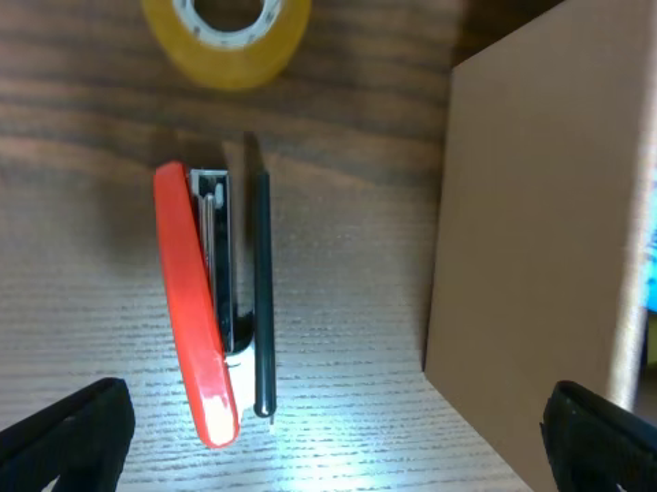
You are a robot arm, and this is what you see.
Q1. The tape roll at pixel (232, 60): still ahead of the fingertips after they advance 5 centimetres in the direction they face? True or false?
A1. true

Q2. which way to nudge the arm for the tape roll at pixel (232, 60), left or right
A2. left

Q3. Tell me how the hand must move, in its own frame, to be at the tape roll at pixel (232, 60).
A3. 3.5 centimetres to the left, then 6.2 centimetres up, then 9.8 centimetres forward

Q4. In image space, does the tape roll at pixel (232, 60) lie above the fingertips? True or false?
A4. true

